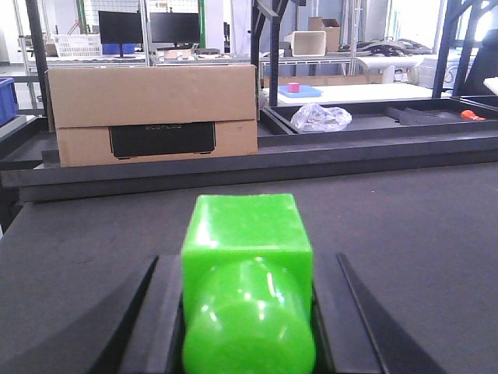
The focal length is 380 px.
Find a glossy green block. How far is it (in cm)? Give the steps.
Location: (247, 255)
Edge pixels: (184, 284), (311, 283)
Size in the image = √((311 - 184)² + (284 - 283)²) = 127 px
True size ≈ 3.0 cm
Depth = focal length · true size / size in the image = 380 · 3.0 / 127 = 9.0 cm
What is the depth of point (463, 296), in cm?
56.2
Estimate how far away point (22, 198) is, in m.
0.84
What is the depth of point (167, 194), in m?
0.89
